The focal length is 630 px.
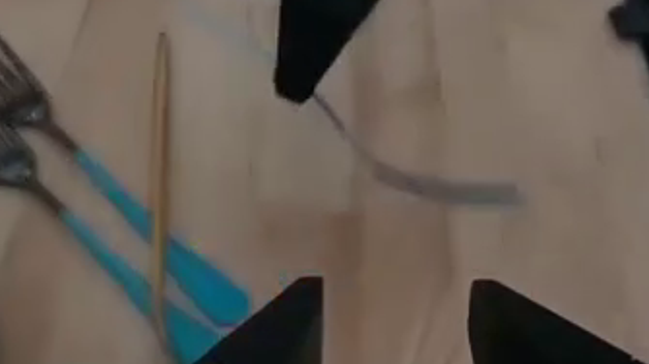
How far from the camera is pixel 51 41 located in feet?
0.948

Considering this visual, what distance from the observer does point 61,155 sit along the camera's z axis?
0.260 m

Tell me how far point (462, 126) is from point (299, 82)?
0.457ft

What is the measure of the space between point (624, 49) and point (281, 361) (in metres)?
0.404

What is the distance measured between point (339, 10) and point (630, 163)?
9.02 inches

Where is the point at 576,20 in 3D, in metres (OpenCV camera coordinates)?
(0.165, -0.105, 0.406)

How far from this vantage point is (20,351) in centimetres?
21.7

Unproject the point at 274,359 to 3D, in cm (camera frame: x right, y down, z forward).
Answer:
(-0.6, 2.1, 7.3)

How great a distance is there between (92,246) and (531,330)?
199 mm

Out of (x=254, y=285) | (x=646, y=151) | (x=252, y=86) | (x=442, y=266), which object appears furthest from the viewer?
(x=646, y=151)

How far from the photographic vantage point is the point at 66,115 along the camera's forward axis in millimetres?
271

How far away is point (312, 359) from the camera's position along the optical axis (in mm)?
89

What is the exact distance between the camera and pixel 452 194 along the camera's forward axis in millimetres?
303

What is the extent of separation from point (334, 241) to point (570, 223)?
0.418 feet

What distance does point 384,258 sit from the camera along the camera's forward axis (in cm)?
27.4

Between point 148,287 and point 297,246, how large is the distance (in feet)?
0.206

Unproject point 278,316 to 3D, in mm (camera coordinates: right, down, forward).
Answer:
(-6, 19, 87)

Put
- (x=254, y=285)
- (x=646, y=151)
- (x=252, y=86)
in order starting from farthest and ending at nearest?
(x=646, y=151)
(x=252, y=86)
(x=254, y=285)

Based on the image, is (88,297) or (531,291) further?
(531,291)

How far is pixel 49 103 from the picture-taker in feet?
0.890

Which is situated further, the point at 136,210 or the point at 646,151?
the point at 646,151

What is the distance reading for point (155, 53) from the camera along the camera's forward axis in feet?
0.987
